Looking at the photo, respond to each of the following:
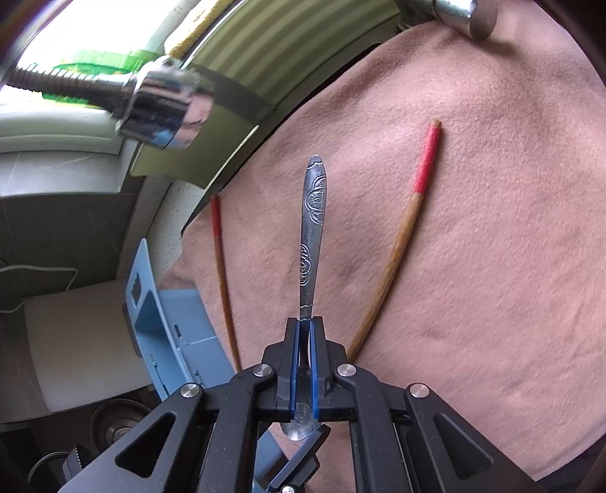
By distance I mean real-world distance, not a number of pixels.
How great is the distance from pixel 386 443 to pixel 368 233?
114mm

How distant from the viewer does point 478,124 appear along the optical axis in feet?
0.29

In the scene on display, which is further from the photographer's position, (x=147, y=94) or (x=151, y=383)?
(x=151, y=383)

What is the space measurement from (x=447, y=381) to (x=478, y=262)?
0.07m

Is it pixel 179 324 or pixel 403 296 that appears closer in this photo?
pixel 403 296

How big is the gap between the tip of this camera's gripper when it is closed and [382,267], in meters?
0.06

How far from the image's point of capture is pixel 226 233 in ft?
0.71

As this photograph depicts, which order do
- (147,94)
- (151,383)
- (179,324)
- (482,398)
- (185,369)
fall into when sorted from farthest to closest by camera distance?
(151,383) → (179,324) → (185,369) → (482,398) → (147,94)

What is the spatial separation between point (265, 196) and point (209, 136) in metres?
0.11

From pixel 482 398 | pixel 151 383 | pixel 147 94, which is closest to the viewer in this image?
pixel 147 94

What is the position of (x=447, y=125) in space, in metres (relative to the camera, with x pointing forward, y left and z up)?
(0.099, -0.083, 0.080)

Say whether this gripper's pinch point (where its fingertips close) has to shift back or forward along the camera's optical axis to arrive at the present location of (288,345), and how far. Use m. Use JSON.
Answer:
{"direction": "back", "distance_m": 0.028}

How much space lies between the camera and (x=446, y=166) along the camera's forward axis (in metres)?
0.10

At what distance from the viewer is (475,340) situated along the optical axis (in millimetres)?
104

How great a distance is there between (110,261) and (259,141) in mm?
466

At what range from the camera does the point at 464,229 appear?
0.345 feet

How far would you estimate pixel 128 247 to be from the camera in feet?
1.32

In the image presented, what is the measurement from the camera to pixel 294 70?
169mm

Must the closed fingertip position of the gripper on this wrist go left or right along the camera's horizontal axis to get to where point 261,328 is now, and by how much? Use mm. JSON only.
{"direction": "left", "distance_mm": 38}

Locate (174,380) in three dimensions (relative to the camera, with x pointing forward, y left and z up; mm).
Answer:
(308, 215, -193)

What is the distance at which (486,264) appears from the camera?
0.10 metres

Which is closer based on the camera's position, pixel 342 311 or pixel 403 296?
pixel 403 296

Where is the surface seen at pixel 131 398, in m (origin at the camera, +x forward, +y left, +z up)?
(0.508, 0.558, -0.435)

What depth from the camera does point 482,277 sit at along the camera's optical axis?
0.10 meters

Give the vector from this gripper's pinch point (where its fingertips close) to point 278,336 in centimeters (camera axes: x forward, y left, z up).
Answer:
(5.7, 2.3, -2.4)

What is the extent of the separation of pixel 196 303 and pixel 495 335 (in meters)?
0.29

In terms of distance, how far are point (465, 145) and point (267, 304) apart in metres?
0.18
